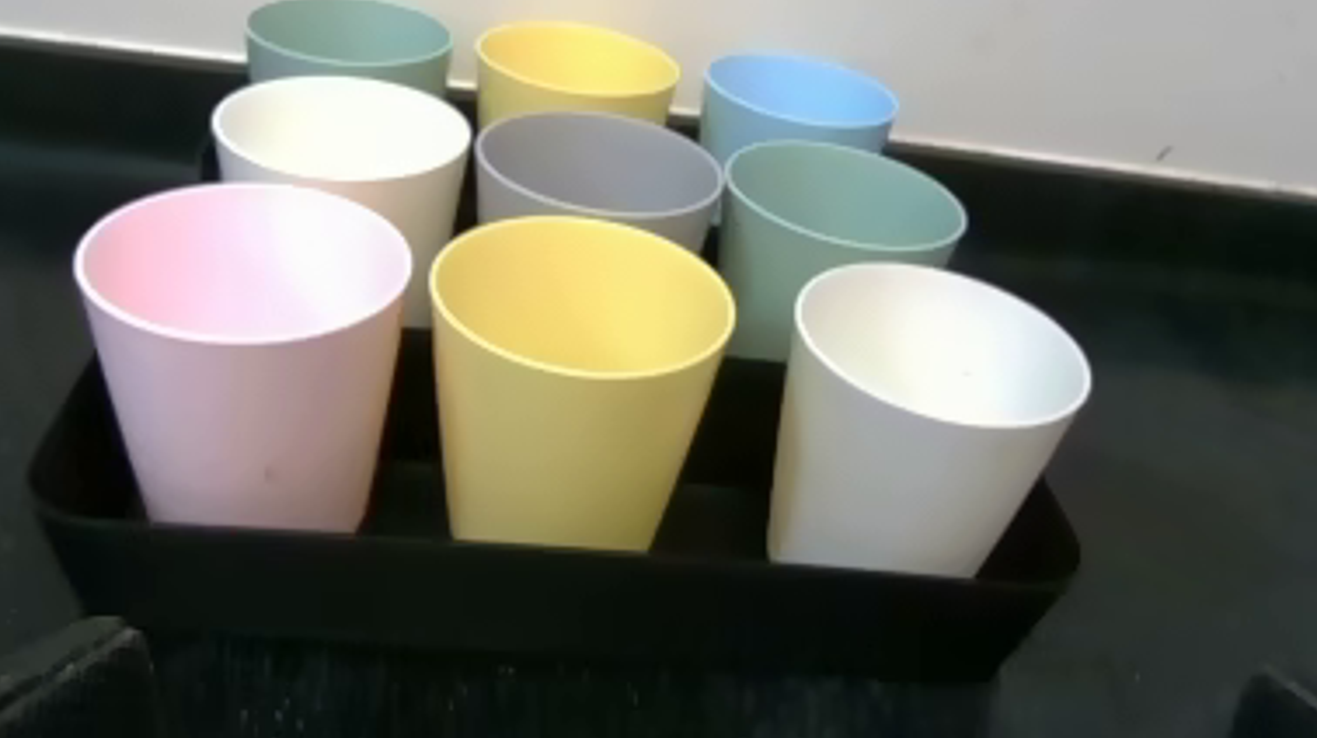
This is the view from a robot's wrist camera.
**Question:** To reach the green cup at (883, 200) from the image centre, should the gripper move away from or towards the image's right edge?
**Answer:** Towards.

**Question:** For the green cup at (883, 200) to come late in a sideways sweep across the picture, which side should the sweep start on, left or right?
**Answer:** Left.

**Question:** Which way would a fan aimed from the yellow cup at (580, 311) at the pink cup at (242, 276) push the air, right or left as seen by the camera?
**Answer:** Left.

